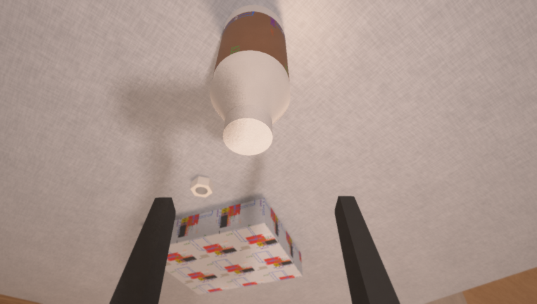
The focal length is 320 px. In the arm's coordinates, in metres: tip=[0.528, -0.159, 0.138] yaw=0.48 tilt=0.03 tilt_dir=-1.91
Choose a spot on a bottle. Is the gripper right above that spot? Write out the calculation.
Bottle: at (251, 78)
Going straight down, the gripper lands at: (258, 125)
Offset right in the image ≈ -0.005 m
Offset up in the image ≈ 0.012 m
Image right, in the arm's axes = (cos(yaw), sin(yaw)) = (cos(0.48), sin(0.48)) = (0.887, 0.462)
Image up, in the arm's axes = (-sin(yaw), cos(yaw)) = (-0.462, 0.887)
Move = offset right × image right + offset up × image up = -0.005 × (0.887, 0.462) + 0.012 × (-0.462, 0.887) = (-0.010, 0.008) m
New position = tip + move = (0.528, -0.159) + (-0.010, 0.008) = (0.518, -0.151) m
Length of the move = √((-0.010)² + 0.008²) = 0.013 m
Lined up (within 0.02 m)? 0.013 < 0.02, so yes
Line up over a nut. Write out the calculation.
Nut: at (202, 190)
Going straight down, the gripper lands at: (258, 125)
Offset right in the image ≈ -0.078 m
Offset up in the image ≈ -0.225 m
Image right, in the arm's axes = (cos(yaw), sin(yaw)) = (cos(0.48), sin(0.48)) = (0.887, 0.462)
Image up, in the arm's axes = (-sin(yaw), cos(yaw)) = (-0.462, 0.887)
Move = offset right × image right + offset up × image up = -0.078 × (0.887, 0.462) + (-0.225) × (-0.462, 0.887) = (0.035, -0.236) m
New position = tip + move = (0.528, -0.159) + (0.035, -0.236) = (0.563, -0.395) m
Length of the move = √(0.035² + (-0.236)²) = 0.239 m
Lined up before moving (within 0.02 m)? 0.239 ≥ 0.02, so no
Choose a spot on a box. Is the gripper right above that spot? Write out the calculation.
Box: at (232, 249)
Going straight down, the gripper lands at: (258, 125)
Offset right in the image ≈ -0.038 m
Offset up in the image ≈ -0.317 m
Image right, in the arm's axes = (cos(yaw), sin(yaw)) = (cos(0.48), sin(0.48)) = (0.887, 0.462)
Image up, in the arm's axes = (-sin(yaw), cos(yaw)) = (-0.462, 0.887)
Move = offset right × image right + offset up × image up = -0.038 × (0.887, 0.462) + (-0.317) × (-0.462, 0.887) = (0.113, -0.299) m
New position = tip + move = (0.528, -0.159) + (0.113, -0.299) = (0.641, -0.458) m
Length of the move = √(0.113² + (-0.299)²) = 0.320 m
Lined up (within 0.02 m)? 0.320 ≥ 0.02, so no
